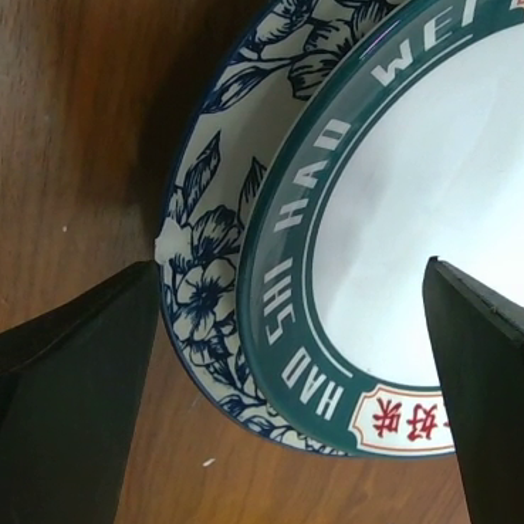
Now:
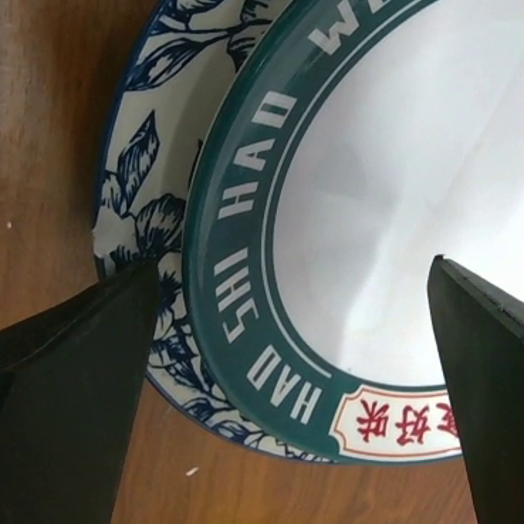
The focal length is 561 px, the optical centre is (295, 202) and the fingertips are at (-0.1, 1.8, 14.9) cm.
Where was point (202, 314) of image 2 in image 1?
[250, 318]
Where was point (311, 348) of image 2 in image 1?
[337, 350]
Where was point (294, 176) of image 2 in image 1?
[339, 194]
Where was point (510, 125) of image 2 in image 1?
out of view
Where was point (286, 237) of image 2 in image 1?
[325, 248]
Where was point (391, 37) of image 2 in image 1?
[437, 71]
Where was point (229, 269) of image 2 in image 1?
[276, 277]
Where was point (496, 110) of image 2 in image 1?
[518, 135]
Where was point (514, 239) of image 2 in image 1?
[523, 252]
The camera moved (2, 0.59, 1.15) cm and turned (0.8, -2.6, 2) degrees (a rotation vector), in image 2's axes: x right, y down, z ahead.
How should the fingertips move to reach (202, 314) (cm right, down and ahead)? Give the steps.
Same point in image 1: (250, 318)
Lens distortion: small
Corrected for the turn = (250, 318) rotated by (-0.8, 2.6, -2) degrees = (280, 327)
Parallax in x = 280 − 202 = 78 px
Pixels from centre = 280 − 295 = -15 px
Depth = (focal length × move right − pixels from centre × move ahead) ÷ parallax = (561 × 2 − (-15) × 1.15) ÷ 78 = (1122 − (-17.25)) ÷ 78 = 1139.25 ÷ 78 = 14.6 cm
Right of the camera = (x − centre x) × depth ÷ focal length = (202 − 295) × 14.6 ÷ 561 = -2.4 cm
Down from the camera = (y − centre y) × depth ÷ focal length = (314 − 202) × 14.6 ÷ 561 = 2.9 cm
From the fingertips = (right, down, depth) − fingertips = (-2.4, 2.9, 14.6) − (-0.1, 1.8, 14.9) = (-2.3, 1.1, -0.3) cm
If I closed now, would that point be between the fingertips? maybe
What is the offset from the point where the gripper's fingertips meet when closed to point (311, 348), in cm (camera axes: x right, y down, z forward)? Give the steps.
Same point in image 1: (337, 350)
Lens distortion: small
Corrected for the turn = (337, 350) rotated by (-0.8, 2.6, -2) degrees = (368, 357)
Parallax in x = 368 − 311 = 57 px
Pixels from centre = 368 − 295 = 73 px
Depth = (focal length × move right − pixels from centre × move ahead) ÷ parallax = (561 × 2 − 73 × 1.15) ÷ 57 = (1122 − 83.95) ÷ 57 = 1038.05 ÷ 57 = 18.2 cm
Right of the camera = (x − centre x) × depth ÷ focal length = (311 − 295) × 18.2 ÷ 561 = 0.5 cm
Down from the camera = (y − centre y) × depth ÷ focal length = (348 − 202) × 18.2 ÷ 561 = 4.7 cm
From the fingertips = (right, down, depth) − fingertips = (0.5, 4.7, 18.2) − (-0.1, 1.8, 14.9) = (0.6, 2.9, 3.3) cm
If I closed now, would that point be between the fingertips? no
